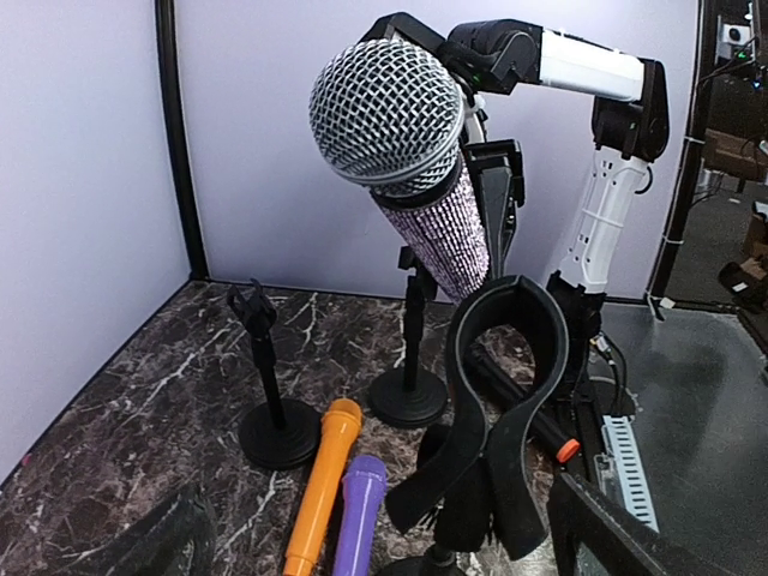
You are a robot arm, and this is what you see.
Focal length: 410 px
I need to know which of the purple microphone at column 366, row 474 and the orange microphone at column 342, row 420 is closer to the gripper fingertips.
The purple microphone.
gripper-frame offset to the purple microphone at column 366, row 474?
1.2 cm to the left; 25.2 cm down; 22.6 cm forward.
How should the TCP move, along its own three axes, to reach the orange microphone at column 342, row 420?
4.2 cm to the left; 24.6 cm down; 30.6 cm forward.
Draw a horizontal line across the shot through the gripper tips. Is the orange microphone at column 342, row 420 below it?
No.
